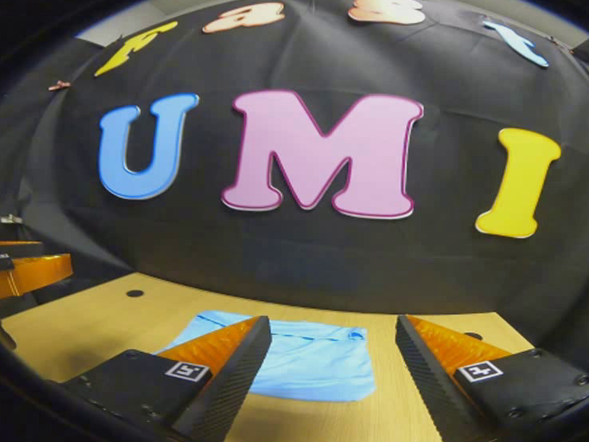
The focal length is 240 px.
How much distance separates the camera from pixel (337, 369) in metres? I'd say 0.363 meters.
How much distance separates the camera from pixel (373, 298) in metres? I'd say 0.530 meters.
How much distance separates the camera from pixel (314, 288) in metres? I'd say 0.547 meters.
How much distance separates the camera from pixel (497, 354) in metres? I'd say 0.057 meters.
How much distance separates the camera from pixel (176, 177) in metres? I'd say 0.503 meters.
